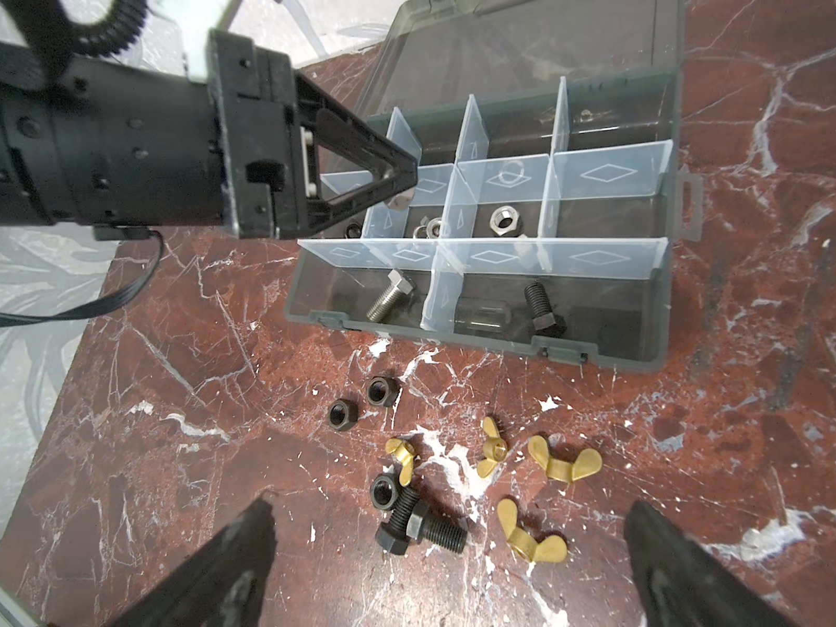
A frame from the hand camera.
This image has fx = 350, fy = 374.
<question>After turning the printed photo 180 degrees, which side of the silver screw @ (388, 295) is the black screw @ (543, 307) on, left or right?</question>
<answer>left</answer>
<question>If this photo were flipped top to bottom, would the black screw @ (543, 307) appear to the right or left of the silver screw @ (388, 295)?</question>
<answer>right</answer>
